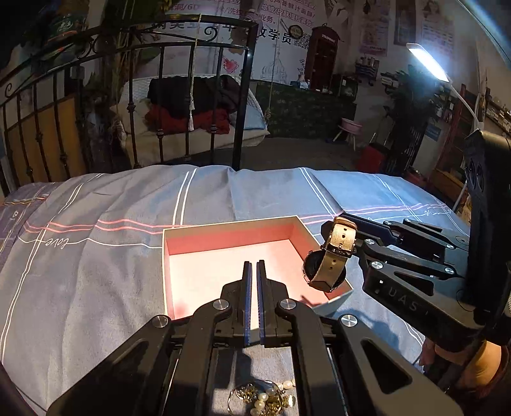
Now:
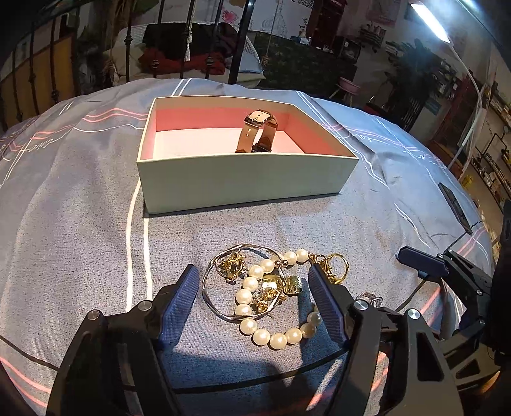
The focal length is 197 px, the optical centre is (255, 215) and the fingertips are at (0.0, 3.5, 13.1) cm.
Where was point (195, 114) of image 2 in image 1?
[204, 240]
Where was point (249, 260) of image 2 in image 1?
[258, 388]
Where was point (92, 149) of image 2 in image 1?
[114, 277]
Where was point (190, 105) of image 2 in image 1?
[199, 231]
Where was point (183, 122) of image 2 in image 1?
[193, 245]
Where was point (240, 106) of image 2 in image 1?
[246, 229]
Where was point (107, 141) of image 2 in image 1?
[125, 267]
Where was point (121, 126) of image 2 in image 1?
[135, 246]
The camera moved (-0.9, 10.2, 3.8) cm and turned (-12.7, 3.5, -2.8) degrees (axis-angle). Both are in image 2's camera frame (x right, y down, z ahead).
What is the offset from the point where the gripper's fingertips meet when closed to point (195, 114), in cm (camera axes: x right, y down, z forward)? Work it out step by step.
In image 1: (204, 240)
Lens distortion: too large to triangulate
Depth by eye ≈ 22.2 cm
Right of the camera ≈ -7.7 cm
Down from the camera ≈ -13.0 cm
From the fingertips = (right, down, depth) − fingertips = (-7.7, -13.0, 22.2) − (0.0, 3.5, 13.1) = (-7.7, -16.5, 9.1) cm
Would closing now pinch that exact spot? no
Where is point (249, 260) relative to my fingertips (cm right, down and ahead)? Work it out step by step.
In image 1: (258, 388)
Lens distortion: too large to triangulate
Depth by eye ≈ 13.0 cm
Right of the camera = (x − centre x) × depth ÷ focal length = (249 − 255) × 13.0 ÷ 197 = -0.4 cm
Down from the camera = (y − centre y) × depth ÷ focal length = (260 − 215) × 13.0 ÷ 197 = 3.0 cm
From the fingertips = (right, down, depth) − fingertips = (-0.4, 3.0, 13.0) − (0.0, 3.5, 13.1) = (-0.4, -0.5, -0.1) cm
Would closing now pinch that exact spot? yes
